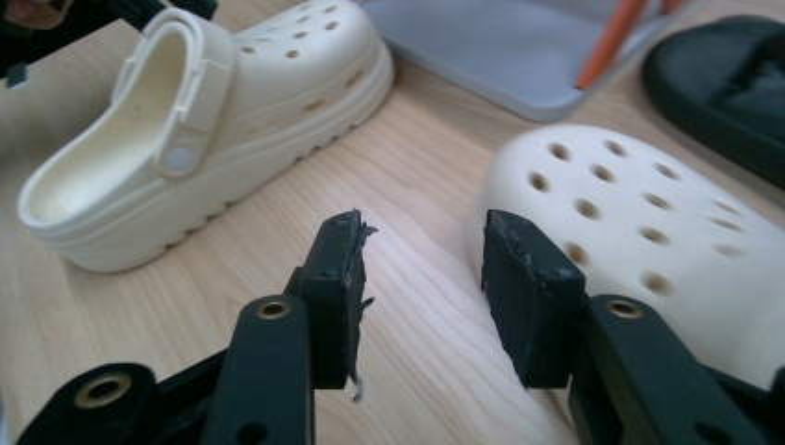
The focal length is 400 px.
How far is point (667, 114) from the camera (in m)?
0.249
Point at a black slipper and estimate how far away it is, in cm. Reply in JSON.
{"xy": [715, 67], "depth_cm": 24.6}
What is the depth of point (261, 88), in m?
0.243
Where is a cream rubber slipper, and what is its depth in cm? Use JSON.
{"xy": [230, 102], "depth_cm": 23.5}
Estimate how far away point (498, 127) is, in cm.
27.7
